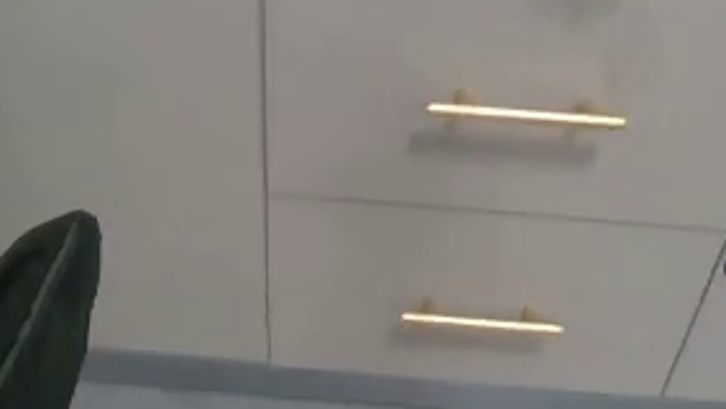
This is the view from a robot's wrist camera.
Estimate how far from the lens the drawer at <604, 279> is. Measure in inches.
26.8 inches.
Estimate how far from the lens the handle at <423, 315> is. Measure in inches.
27.9 inches.
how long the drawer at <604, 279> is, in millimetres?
356 millimetres.
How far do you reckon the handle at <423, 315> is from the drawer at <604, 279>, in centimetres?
15.2 centimetres.
